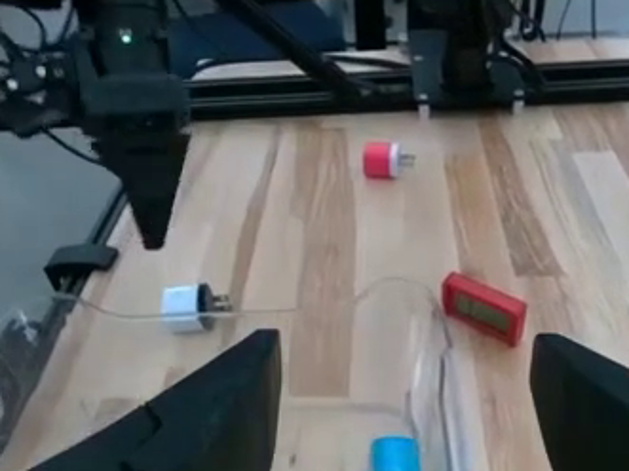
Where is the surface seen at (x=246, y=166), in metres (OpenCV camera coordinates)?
(-0.073, -0.074, 0.673)

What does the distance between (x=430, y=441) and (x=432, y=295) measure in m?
0.134

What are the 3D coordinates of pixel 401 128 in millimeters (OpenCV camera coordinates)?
(100, -122, 702)

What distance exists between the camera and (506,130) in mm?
676

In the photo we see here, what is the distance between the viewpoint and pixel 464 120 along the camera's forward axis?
700mm

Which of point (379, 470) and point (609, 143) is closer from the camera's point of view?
point (379, 470)

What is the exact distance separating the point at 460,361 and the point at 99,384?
0.263 meters

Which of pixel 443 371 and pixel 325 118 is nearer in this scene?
pixel 443 371

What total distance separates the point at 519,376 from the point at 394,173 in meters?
0.264

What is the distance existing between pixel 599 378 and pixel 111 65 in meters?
0.341

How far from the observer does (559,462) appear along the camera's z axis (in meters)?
0.091

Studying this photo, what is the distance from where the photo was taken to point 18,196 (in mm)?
2273

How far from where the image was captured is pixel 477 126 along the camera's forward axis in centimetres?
69.0

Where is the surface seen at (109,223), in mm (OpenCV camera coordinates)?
(-199, -12, 615)

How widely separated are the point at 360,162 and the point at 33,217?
1803 mm

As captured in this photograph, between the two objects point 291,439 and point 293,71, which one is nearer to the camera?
point 291,439

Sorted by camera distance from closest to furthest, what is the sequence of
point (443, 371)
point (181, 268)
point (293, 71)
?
point (443, 371) < point (181, 268) < point (293, 71)

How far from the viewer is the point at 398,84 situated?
2.460 feet

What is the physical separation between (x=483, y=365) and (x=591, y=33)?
119.04 inches

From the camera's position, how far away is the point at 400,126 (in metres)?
0.707

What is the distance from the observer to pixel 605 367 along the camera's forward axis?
8.7 centimetres

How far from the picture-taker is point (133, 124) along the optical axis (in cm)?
35.9

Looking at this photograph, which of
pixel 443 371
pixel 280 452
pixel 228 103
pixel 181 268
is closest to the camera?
pixel 280 452
